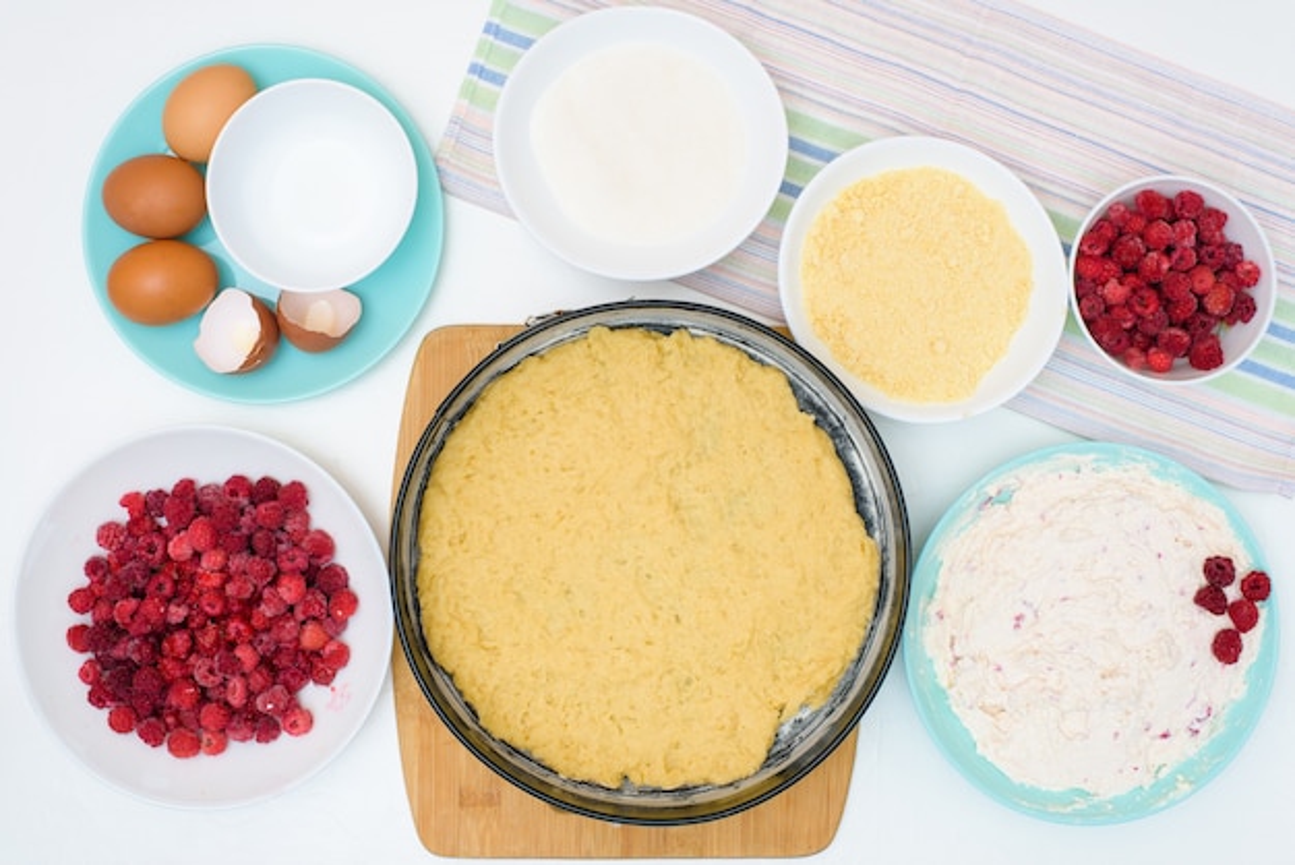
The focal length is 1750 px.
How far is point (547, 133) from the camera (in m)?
0.927
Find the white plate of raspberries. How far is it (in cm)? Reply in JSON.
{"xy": [205, 617], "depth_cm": 91.1}
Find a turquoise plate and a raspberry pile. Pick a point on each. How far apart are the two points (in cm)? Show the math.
Turquoise plate: at (1078, 799), depth ≈ 92.4 cm
Raspberry pile: at (212, 613), depth ≈ 90.6 cm
Difference across the image ≈ 46.5 cm
Depth difference = 92.4 - 90.6 = 1.8 cm
Total distance = √(difference across the image² + depth difference²) = √(46.5² + 1.8²) = 46.5 cm
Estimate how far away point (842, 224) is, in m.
0.919
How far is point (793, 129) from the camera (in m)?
0.943
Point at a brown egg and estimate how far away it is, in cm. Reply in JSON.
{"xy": [162, 282], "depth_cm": 89.8}
